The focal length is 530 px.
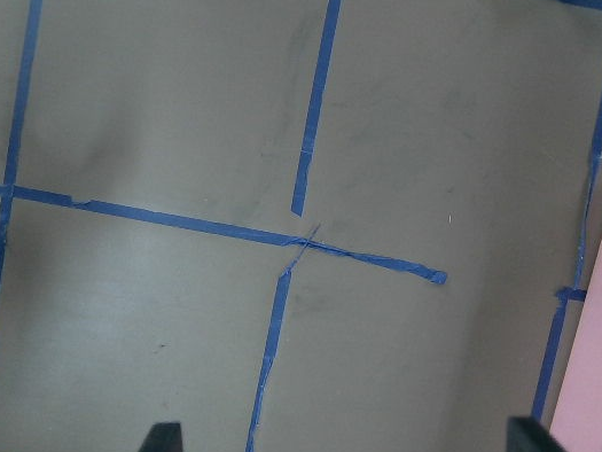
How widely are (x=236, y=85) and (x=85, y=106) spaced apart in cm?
12.8

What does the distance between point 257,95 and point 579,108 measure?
266 mm

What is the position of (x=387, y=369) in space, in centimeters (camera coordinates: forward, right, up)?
(45.6, 7.4, -12.4)

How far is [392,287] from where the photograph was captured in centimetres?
45.2

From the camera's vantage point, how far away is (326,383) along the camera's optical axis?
457 millimetres

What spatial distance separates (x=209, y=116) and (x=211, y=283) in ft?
0.462

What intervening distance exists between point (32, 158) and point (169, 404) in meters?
0.240

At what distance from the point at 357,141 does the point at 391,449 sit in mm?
267

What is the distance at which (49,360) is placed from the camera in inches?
18.08

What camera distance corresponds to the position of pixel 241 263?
0.452 meters

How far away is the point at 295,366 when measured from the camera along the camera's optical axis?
0.457 meters

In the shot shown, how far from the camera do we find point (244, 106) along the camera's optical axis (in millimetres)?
445

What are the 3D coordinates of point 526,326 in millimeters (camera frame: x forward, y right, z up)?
(452, 193, -86)

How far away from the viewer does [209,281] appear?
454mm

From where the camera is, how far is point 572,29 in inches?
17.24

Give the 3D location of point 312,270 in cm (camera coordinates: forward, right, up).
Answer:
(45.2, 1.0, -3.8)

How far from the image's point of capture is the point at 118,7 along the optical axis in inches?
17.38

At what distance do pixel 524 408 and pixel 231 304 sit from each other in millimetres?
269
